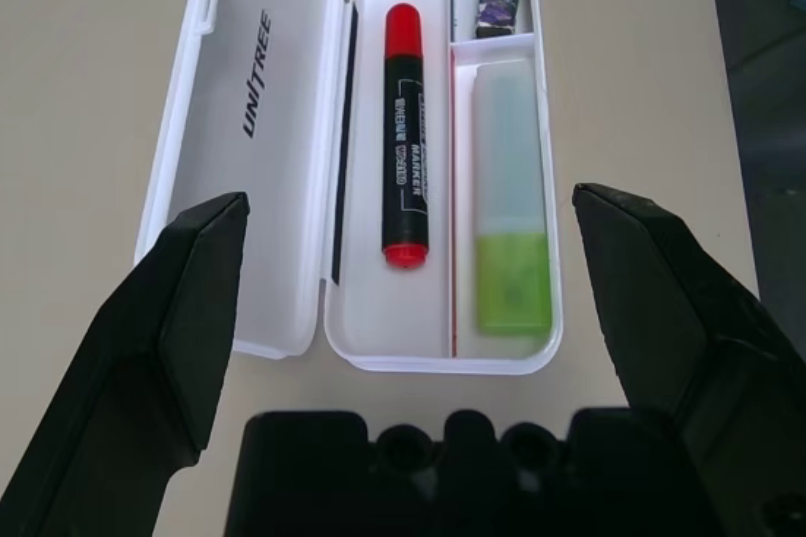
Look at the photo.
Question: Is the slim light-green highlighter small enough across to fit a 6 centimeters opening? Answer yes or no.
Answer: Yes

